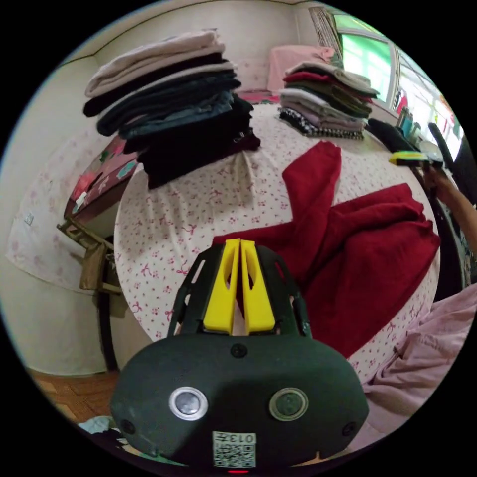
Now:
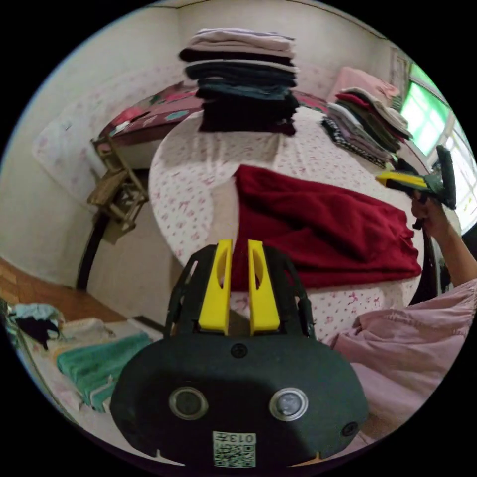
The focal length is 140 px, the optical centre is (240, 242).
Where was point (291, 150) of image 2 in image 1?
[266, 169]
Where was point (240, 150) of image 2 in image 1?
[205, 200]
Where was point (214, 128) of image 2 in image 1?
[164, 180]
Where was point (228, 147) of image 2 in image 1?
[189, 201]
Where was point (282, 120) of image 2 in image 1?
[240, 134]
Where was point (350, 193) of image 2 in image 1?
[357, 202]
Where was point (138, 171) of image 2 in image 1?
hidden
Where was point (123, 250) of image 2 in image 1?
[135, 320]
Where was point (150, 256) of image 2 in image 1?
hidden
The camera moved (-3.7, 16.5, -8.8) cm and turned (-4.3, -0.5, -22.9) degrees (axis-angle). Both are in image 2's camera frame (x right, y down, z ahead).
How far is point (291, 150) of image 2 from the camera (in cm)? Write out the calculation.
Match in image 1: (266, 169)
Lens distortion: too large to triangulate
Depth by eye ≈ 46.5 cm
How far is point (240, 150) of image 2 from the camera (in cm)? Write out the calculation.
Match in image 1: (205, 200)
Lens distortion: too large to triangulate
Depth by eye ≈ 44.7 cm
